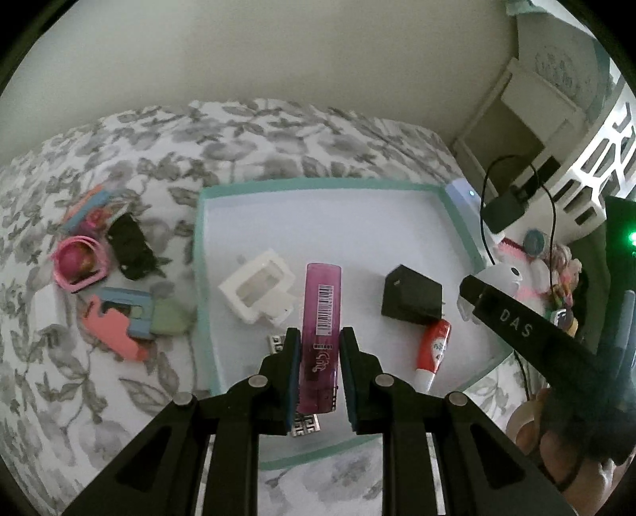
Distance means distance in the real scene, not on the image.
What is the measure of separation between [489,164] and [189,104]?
60.7 cm

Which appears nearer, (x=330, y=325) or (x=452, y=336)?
(x=330, y=325)

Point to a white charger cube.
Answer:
(45, 310)

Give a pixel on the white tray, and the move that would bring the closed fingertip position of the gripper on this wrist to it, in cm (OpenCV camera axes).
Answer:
[318,186], offset (0.1, -12.5, 11.2)

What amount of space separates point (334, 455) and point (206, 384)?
4.73 inches

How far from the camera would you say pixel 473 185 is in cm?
43.7

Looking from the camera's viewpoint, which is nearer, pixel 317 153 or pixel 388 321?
pixel 388 321

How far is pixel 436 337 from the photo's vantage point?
19.9cm

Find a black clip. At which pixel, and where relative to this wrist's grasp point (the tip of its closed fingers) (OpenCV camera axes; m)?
(132, 246), offset (-0.161, -0.058, 0.038)

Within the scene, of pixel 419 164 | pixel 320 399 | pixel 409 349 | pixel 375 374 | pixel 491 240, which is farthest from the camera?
pixel 419 164

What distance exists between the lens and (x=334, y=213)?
254 mm

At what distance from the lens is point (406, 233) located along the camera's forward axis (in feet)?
0.880

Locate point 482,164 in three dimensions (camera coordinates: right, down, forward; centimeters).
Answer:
(37.1, -24.2, 41.4)

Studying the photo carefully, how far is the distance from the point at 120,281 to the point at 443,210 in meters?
0.387

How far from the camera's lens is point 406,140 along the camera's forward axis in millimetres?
377

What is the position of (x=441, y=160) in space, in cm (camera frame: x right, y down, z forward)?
(23.3, -20.9, 38.0)

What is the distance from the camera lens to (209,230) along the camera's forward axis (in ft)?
0.697

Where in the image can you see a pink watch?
[80,263]

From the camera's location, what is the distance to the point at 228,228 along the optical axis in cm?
21.9

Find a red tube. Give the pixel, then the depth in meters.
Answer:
[433, 351], 0.194 meters

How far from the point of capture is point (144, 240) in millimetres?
175

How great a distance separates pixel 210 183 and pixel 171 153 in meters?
0.095

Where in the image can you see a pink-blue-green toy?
(134,317)
